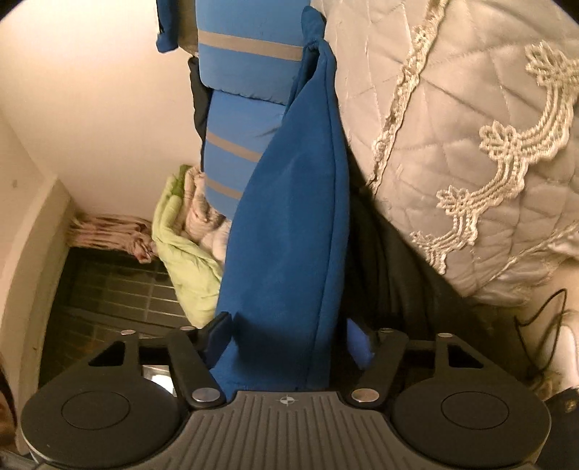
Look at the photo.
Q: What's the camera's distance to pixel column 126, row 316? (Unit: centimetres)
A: about 191.9 centimetres
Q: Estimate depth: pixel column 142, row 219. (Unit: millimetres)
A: about 1869 millimetres
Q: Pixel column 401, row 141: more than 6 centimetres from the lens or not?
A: yes
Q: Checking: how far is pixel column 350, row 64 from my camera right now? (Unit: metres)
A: about 0.176 metres
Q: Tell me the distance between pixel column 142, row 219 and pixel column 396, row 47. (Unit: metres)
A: about 2.123 metres
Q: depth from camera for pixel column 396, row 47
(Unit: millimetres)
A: about 112 millimetres
